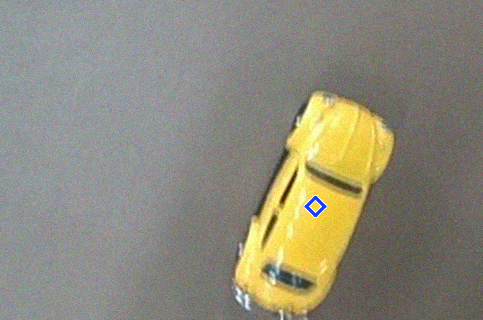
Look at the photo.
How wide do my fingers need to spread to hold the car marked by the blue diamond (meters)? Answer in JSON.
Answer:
{"result_m": 0.045}
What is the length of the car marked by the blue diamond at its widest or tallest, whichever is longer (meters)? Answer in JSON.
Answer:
{"result_m": 0.106}
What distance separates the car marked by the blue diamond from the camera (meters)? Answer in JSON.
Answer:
{"result_m": 0.354}
